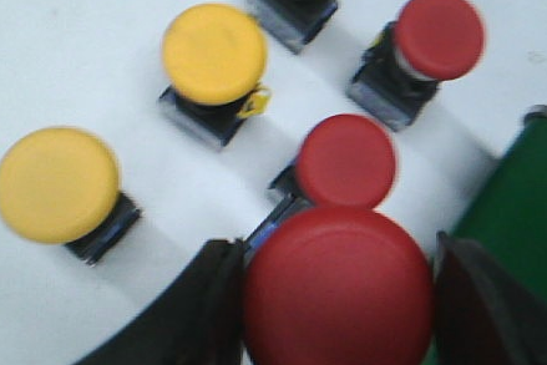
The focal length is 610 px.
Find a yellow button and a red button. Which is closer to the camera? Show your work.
Yellow button: at (56, 180), depth ≈ 20.0 cm
Red button: at (339, 283), depth ≈ 11.1 cm
Depths: 11.1 < 20.0
Answer: red button
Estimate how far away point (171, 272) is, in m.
0.272
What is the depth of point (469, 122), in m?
0.323
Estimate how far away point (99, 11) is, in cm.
29.4
